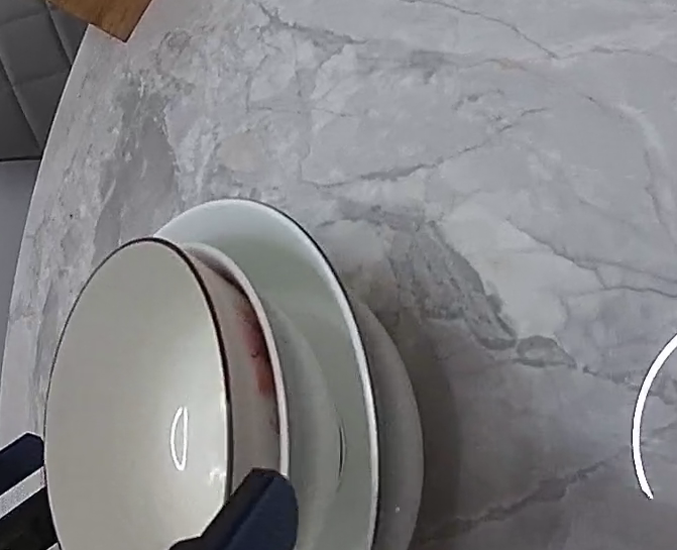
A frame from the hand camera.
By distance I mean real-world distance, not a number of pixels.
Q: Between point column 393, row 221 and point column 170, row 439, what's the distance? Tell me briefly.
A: Close to 4.4 in.
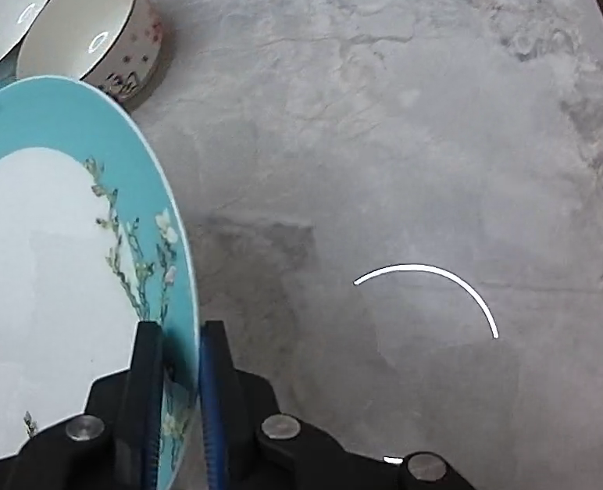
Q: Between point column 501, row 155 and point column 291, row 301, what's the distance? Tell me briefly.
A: Close to 4.9 in.
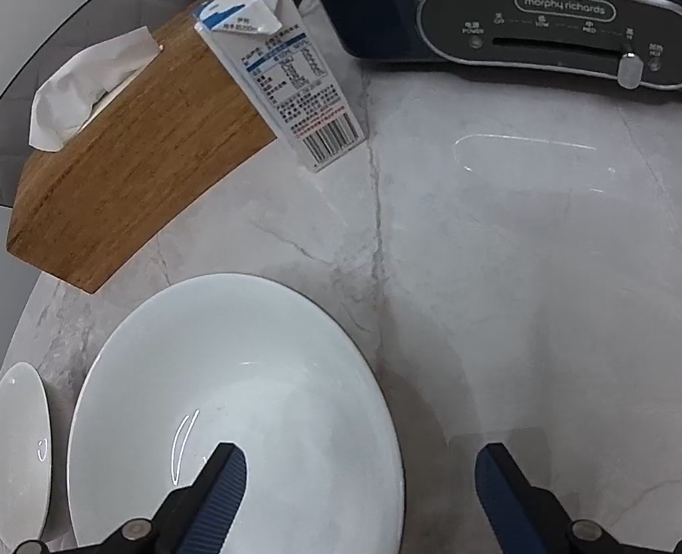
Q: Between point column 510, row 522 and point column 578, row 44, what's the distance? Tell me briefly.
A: Close to 7.8 in.
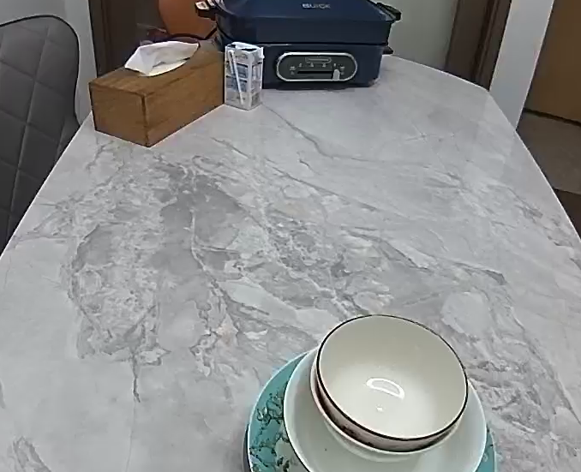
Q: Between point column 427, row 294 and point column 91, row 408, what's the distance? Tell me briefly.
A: Close to 14.9 in.
